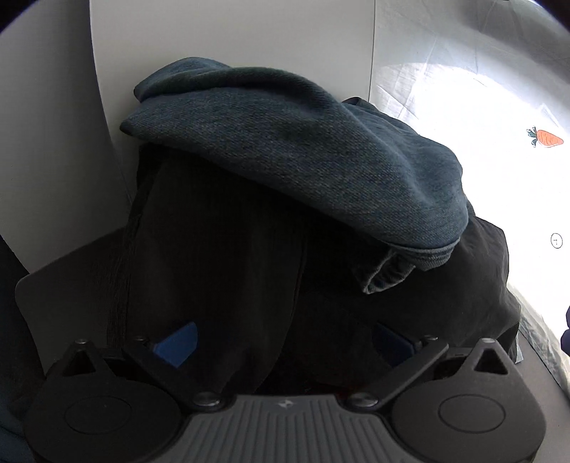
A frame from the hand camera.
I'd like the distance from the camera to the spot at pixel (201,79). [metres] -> From the viewpoint of this photo, the spot at pixel (201,79) is 0.134 m away.
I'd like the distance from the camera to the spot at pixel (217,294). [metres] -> From the viewpoint of this photo, the spot at pixel (217,294) is 0.144 m away.
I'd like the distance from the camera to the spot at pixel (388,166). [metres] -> From the viewpoint of this photo, the spot at pixel (388,166) is 0.114 m away.
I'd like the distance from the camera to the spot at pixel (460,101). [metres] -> From the viewpoint of this photo, the spot at pixel (460,101) is 0.357 m away.
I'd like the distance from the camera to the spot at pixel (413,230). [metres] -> From the viewpoint of this photo, the spot at pixel (413,230) is 0.116 m away.
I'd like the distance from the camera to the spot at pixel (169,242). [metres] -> From the viewpoint of this photo, the spot at pixel (169,242) is 0.136 m away.
